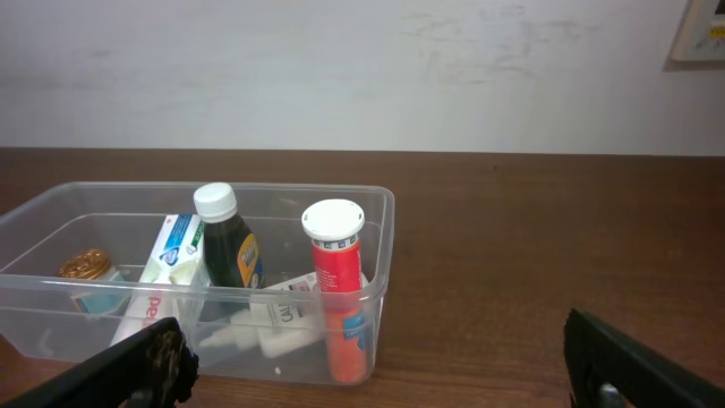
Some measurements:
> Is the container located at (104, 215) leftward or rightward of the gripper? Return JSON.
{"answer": "left"}
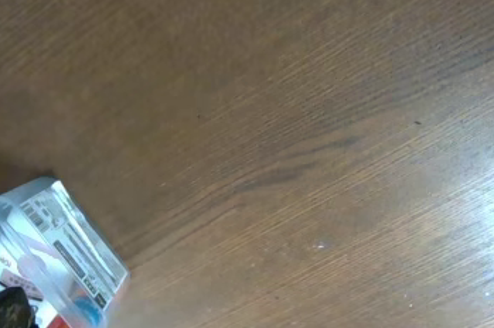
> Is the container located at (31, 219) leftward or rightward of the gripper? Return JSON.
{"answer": "left"}
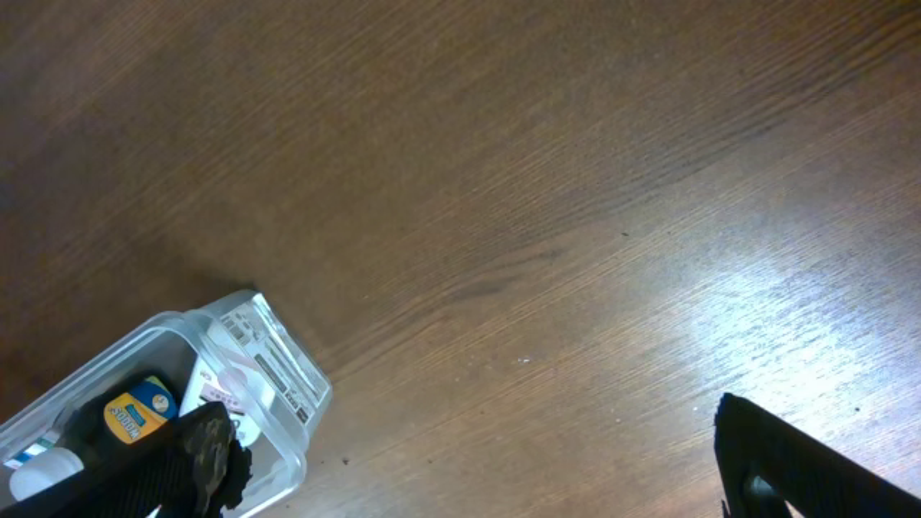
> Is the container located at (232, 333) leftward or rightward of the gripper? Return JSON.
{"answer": "left"}
